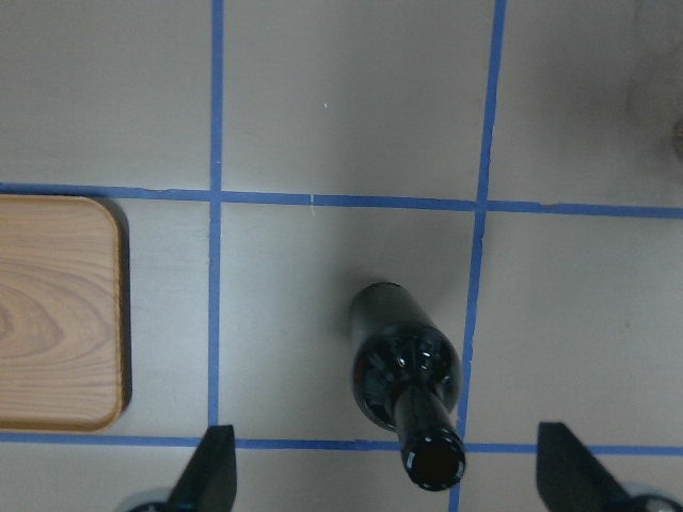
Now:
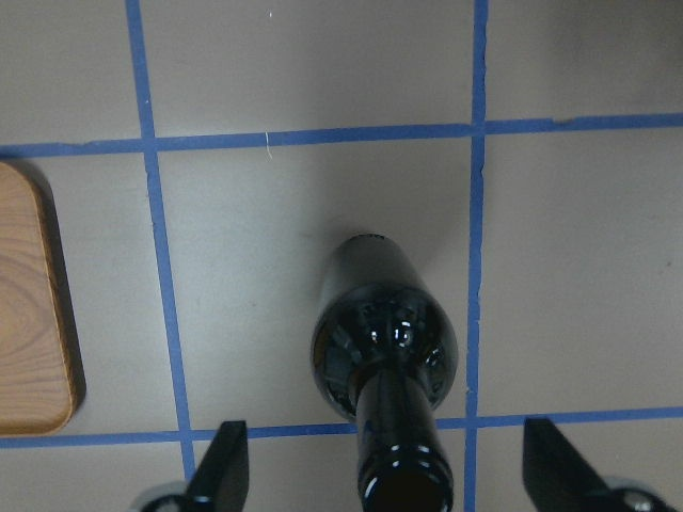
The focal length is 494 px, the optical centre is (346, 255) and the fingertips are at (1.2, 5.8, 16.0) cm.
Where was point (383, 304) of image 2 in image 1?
[409, 338]
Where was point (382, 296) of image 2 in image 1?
[408, 332]
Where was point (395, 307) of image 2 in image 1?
[418, 341]
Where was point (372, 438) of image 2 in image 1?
[410, 426]
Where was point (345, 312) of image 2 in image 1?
[380, 343]
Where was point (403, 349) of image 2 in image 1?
[426, 371]
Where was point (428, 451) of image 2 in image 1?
[449, 433]
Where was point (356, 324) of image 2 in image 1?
[389, 353]
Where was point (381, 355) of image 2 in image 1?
[409, 376]
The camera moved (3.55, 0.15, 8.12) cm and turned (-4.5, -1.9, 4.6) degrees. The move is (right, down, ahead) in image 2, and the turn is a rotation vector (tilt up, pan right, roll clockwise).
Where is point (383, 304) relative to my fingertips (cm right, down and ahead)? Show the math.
Match in image 1: (409, 338)
Lens distortion: small
Without the rotation = (409, 338) rotated by (4.5, 1.9, -4.6) degrees = (430, 293)
Disparity in x = 430 - 383 = 47 px
Pixels from centre = 430 - 346 = 84 px
Depth = (focal length * move right - pixels from centre * move ahead) / disparity = (494 * 3.55 - 84 * 8.12) / 47 = (1753.7 - 682.08) / 47 = 1071.62 / 47 = 22.8 cm
Right of the camera = (x - centre x) * depth / focal length = (383 - 346) * 22.8 / 494 = 1.7 cm
Down from the camera = (y - centre y) * depth / focal length = (304 - 255) * 22.8 / 494 = 2.3 cm
Offset = (right, down, depth) - fingertips = (1.7, 2.3, 22.8) - (1.2, 5.8, 16.0) = (0.5, -3.5, 6.8) cm
Between the fingers? no
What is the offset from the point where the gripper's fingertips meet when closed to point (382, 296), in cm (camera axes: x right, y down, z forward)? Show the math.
Match in image 1: (408, 332)
Lens distortion: small
Without the rotation = (408, 332) rotated by (4.5, 1.9, -4.6) degrees = (429, 287)
Disparity in x = 429 - 382 = 47 px
Pixels from centre = 429 - 346 = 83 px
Depth = (focal length * move right - pixels from centre * move ahead) / disparity = (494 * 3.55 - 83 * 8.12) / 47 = (1753.7 - 673.96) / 47 = 1079.74 / 47 = 23.0 cm
Right of the camera = (x - centre x) * depth / focal length = (382 - 346) * 23.0 / 494 = 1.7 cm
Down from the camera = (y - centre y) * depth / focal length = (296 - 255) * 23.0 / 494 = 1.9 cm
Offset = (right, down, depth) - fingertips = (1.7, 1.9, 23.0) - (1.2, 5.8, 16.0) = (0.5, -3.9, 7.0) cm
Between the fingers? no
